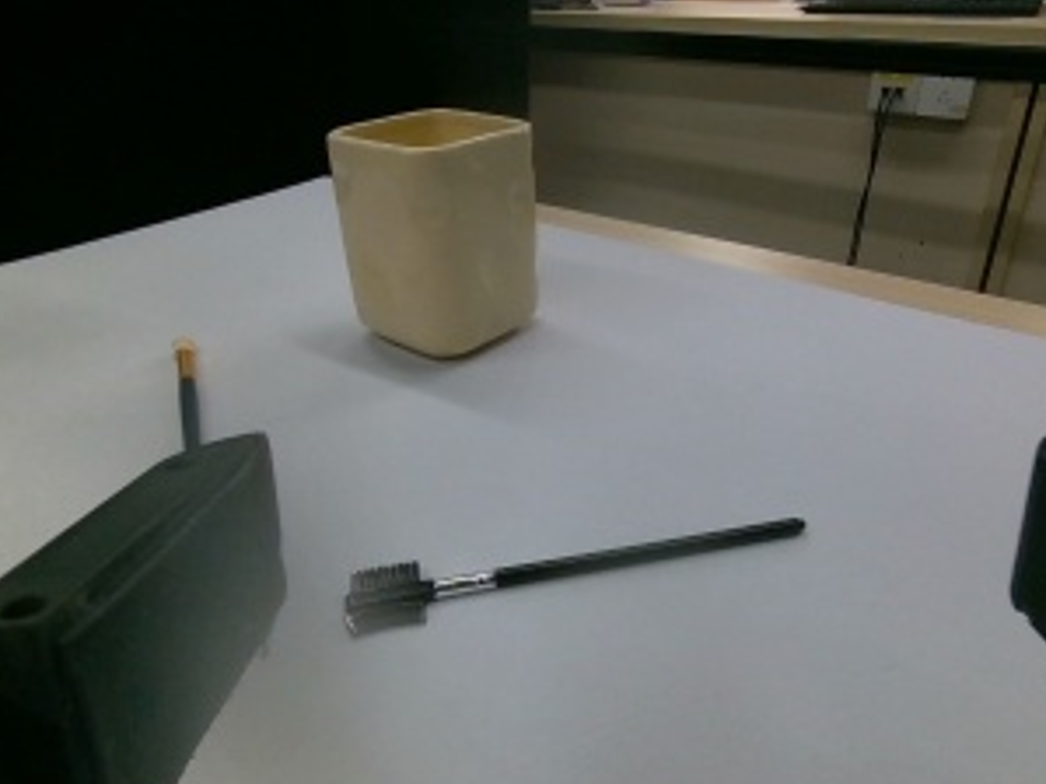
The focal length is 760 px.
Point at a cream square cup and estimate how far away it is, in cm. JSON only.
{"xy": [435, 232], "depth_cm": 35.9}
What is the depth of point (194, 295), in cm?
48.6
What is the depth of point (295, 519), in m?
0.290
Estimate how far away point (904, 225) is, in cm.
143.6
